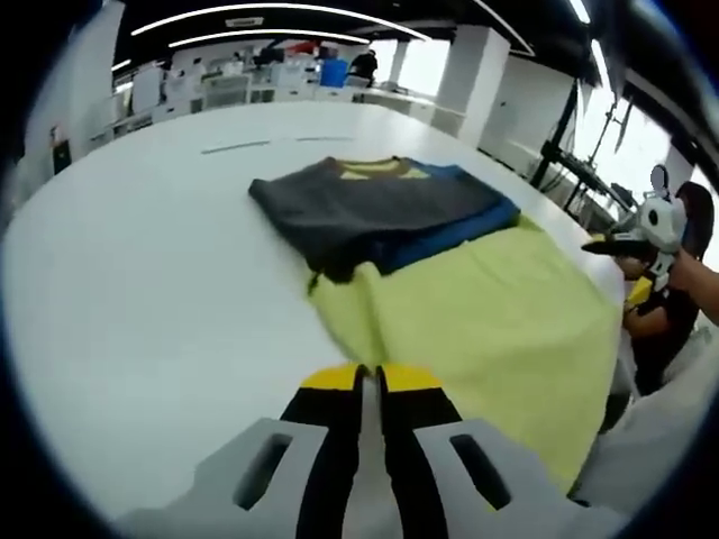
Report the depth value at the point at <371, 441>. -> 3.7 in.
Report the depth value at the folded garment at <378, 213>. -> 8.8 in.
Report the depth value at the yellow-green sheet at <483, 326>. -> 6.0 in.
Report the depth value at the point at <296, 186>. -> 9.5 in.
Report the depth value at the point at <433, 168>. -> 14.1 in.
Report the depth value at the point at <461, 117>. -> 124.6 in.
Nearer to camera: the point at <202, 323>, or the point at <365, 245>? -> The point at <202, 323>.
